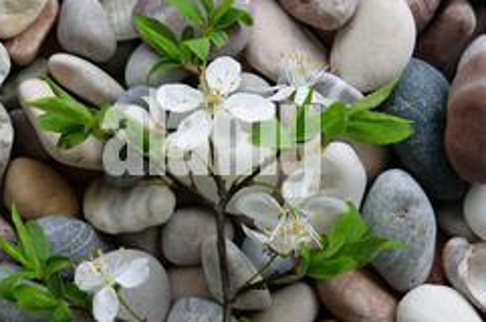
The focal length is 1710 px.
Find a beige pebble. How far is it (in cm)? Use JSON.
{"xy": [39, 190], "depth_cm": 46.8}
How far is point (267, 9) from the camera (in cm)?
47.5
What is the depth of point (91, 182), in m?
0.475
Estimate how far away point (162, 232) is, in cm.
47.1
